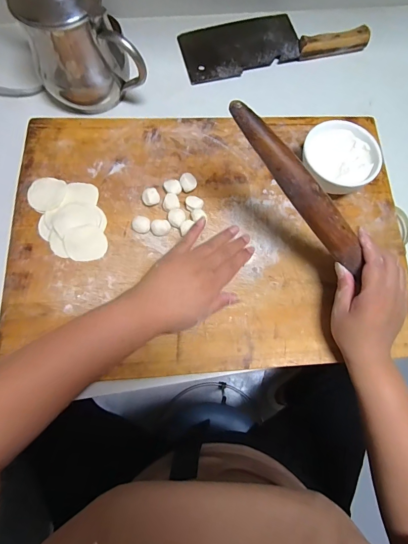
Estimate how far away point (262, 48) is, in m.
0.552
